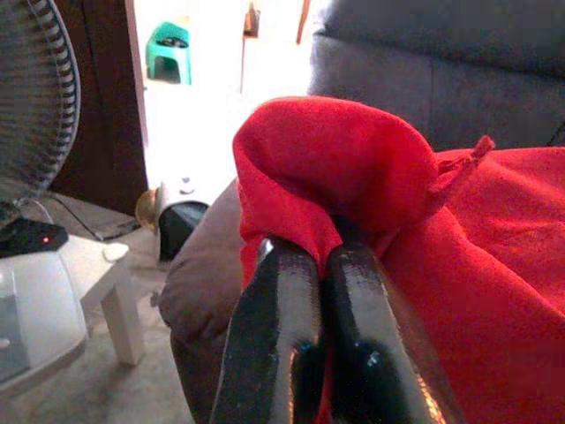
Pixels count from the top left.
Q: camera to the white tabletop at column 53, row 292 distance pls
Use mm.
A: 543
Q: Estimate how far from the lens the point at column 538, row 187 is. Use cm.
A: 11.8
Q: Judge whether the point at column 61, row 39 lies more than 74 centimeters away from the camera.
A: no
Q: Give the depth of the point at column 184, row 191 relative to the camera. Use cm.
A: 104.2
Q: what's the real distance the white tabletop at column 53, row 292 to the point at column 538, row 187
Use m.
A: 0.631
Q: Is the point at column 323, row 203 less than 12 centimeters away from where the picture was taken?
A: yes
